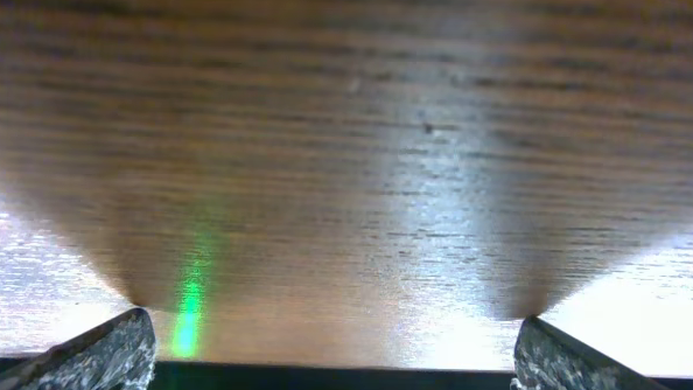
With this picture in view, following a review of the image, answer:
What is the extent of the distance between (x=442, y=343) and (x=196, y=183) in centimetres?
11.3

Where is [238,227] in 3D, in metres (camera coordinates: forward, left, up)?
(0.050, 0.014, -0.004)

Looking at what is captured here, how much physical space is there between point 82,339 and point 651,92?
0.093m

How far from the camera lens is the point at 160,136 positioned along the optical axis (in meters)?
0.033

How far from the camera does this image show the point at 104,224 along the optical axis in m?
0.050

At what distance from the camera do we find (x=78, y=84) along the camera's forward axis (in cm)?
2.8

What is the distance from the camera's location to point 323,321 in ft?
0.338

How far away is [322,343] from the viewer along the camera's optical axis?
137 mm

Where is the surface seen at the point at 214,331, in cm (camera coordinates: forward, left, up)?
(12.1, 4.3, -4.4)

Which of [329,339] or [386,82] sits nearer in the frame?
[386,82]

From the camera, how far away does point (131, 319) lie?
8.3cm

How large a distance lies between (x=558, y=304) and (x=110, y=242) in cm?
8.5

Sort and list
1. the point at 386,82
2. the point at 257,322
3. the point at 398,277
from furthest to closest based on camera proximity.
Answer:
the point at 257,322 > the point at 398,277 > the point at 386,82

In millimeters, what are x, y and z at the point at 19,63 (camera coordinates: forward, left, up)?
(27, 24, 10)

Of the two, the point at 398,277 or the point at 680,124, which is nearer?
the point at 680,124

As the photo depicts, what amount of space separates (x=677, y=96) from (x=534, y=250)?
30mm

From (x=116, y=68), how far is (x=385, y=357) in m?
0.168

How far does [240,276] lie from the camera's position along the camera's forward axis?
6.9 centimetres

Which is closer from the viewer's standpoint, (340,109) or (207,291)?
(340,109)

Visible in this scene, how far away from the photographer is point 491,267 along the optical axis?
6.1 cm

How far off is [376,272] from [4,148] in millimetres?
51

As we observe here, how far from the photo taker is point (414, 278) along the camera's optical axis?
6.7 centimetres

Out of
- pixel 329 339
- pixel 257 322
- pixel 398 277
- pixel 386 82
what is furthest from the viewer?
pixel 329 339
